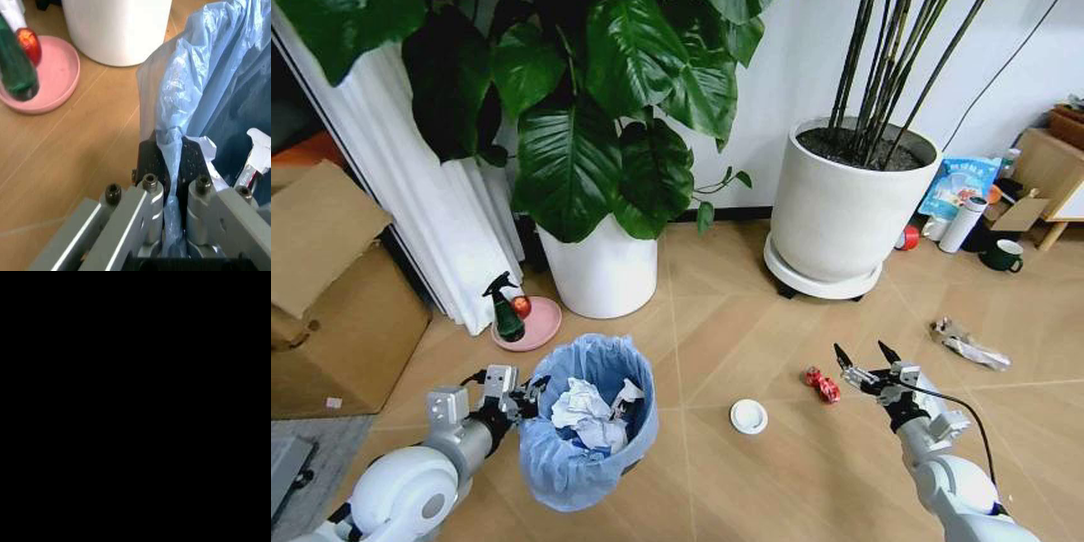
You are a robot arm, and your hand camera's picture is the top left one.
How much depth separates pixel <190, 69> from pixel <62, 203>? About 29.7 centimeters.
Need depth of pixel <36, 128> from the camera. It's 46.9 centimeters away.
The black-white tube located at <262, 158> — depth? Its depth is about 21.0 centimeters.
I need to know: is pixel <235, 31> nearer the camera than pixel <197, 217> is? Return a boolean. false
What depth would a depth sensor at the camera report for pixel <39, 207>? About 39.7 centimeters.
Is the separation between pixel <62, 194> and the camera under 90 centimeters? Return a boolean. true
